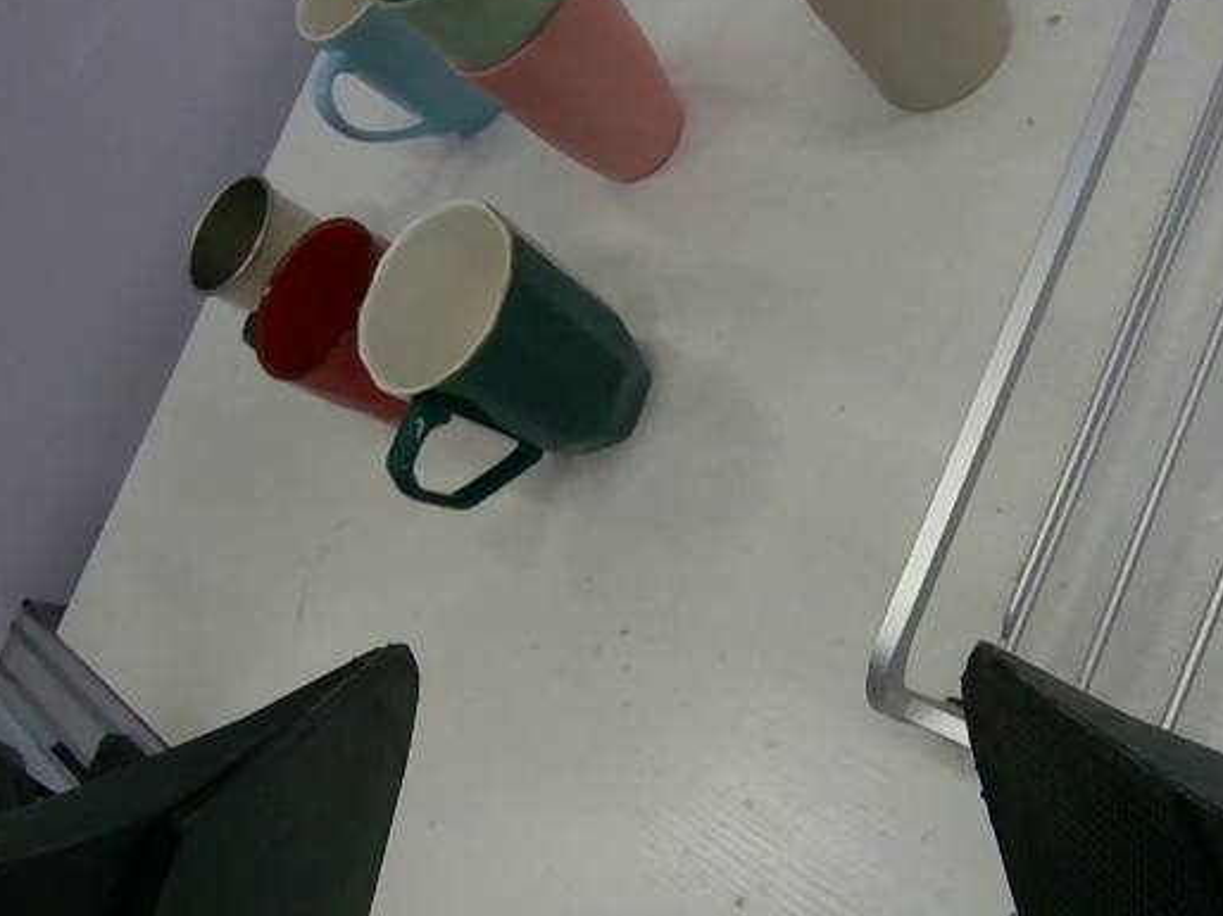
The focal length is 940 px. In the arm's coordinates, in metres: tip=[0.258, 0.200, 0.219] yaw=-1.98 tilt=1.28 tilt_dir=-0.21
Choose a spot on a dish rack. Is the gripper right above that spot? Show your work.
Dish rack: at (1221, 598)
Where the gripper would land: (1017, 761)
Offset right in the image ≈ 0.071 m
Offset up in the image ≈ 0.046 m
Image right, in the arm's axes = (cos(yaw), sin(yaw)) = (cos(-1.98), sin(-1.98)) = (-0.398, -0.917)
Image up, in the arm's axes = (-sin(yaw), cos(yaw)) = (0.917, -0.398)
Move = offset right × image right + offset up × image up = 0.071 × (-0.398, -0.917) + 0.046 × (0.917, -0.398) = (0.014, -0.083) m
Target = tip + move = (0.258, 0.200) + (0.014, -0.083) = (0.272, 0.117) m
Length of the move = √(0.014² + (-0.083)²) = 0.084 m
Lined up (within 0.02 m)? 0.084 ≥ 0.02, so no
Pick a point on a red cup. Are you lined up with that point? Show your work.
Red cup: at (317, 291)
Where the gripper would land: (1017, 761)
Offset right in the image ≈ -0.311 m
Offset up in the image ≈ 0.249 m
Image right, in the arm's axes = (cos(yaw), sin(yaw)) = (cos(-1.98), sin(-1.98)) = (-0.398, -0.917)
Image up, in the arm's axes = (-sin(yaw), cos(yaw)) = (0.917, -0.398)
Move = offset right × image right + offset up × image up = -0.311 × (-0.398, -0.917) + 0.249 × (0.917, -0.398) = (0.352, 0.186) m
Target = tip + move = (0.258, 0.200) + (0.352, 0.186) = (0.610, 0.386) m
Length of the move = √(0.352² + 0.186²) = 0.398 m
Lined up (within 0.02 m)? 0.398 ≥ 0.02, so no
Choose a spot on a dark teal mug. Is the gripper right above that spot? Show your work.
Dark teal mug: at (431, 339)
Where the gripper would land: (1017, 761)
Offset right in the image ≈ -0.198 m
Offset up in the image ≈ 0.175 m
Image right, in the arm's axes = (cos(yaw), sin(yaw)) = (cos(-1.98), sin(-1.98)) = (-0.398, -0.917)
Image up, in the arm's axes = (-sin(yaw), cos(yaw)) = (0.917, -0.398)
Move = offset right × image right + offset up × image up = -0.198 × (-0.398, -0.917) + 0.175 × (0.917, -0.398) = (0.239, 0.112) m
Target = tip + move = (0.258, 0.200) + (0.239, 0.112) = (0.497, 0.312) m
Length of the move = √(0.239² + 0.112²) = 0.264 m
Lined up (within 0.02 m)? 0.264 ≥ 0.02, so no
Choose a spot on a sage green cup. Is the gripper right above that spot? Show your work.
Sage green cup: at (479, 5)
Where the gripper would land: (1017, 761)
Offset right in the image ≈ -0.140 m
Offset up in the image ≈ 0.285 m
Image right, in the arm's axes = (cos(yaw), sin(yaw)) = (cos(-1.98), sin(-1.98)) = (-0.398, -0.917)
Image up, in the arm's axes = (-sin(yaw), cos(yaw)) = (0.917, -0.398)
Move = offset right × image right + offset up × image up = -0.140 × (-0.398, -0.917) + 0.285 × (0.917, -0.398) = (0.317, 0.015) m
Target = tip + move = (0.258, 0.200) + (0.317, 0.015) = (0.575, 0.215) m
Length of the move = √(0.317² + 0.015²) = 0.317 m
Lined up (within 0.02 m)? 0.317 ≥ 0.02, so no
